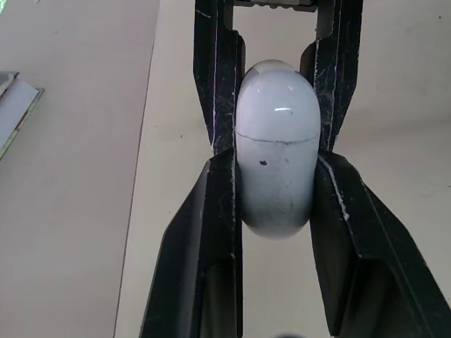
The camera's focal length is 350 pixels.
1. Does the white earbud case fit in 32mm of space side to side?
yes
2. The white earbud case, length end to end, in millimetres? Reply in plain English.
The longest visible dimension of the white earbud case is 44mm.
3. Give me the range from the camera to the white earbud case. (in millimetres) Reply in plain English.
The depth of the white earbud case is 76mm.
